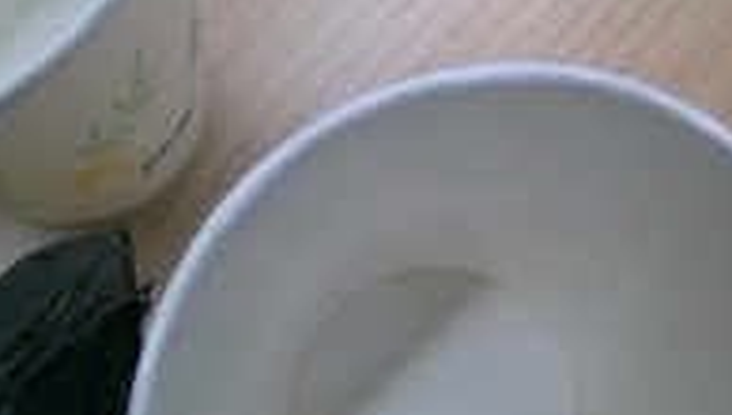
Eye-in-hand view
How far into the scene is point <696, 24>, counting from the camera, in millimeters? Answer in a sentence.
The estimated depth of point <696, 24> from the camera is 168 millimeters.
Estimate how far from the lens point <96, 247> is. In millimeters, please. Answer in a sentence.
The depth of point <96, 247> is 92 millimeters.
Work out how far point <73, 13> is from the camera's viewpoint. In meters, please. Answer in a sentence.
Point <73, 13> sits 0.163 meters from the camera.
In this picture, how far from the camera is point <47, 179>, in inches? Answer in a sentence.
Measured from the camera, point <47, 179> is 3.7 inches away.
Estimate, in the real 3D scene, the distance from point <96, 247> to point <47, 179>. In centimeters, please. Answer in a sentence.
From point <96, 247> to point <47, 179> it is 1.0 centimeters.
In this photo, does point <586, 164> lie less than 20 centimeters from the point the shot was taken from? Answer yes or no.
Yes
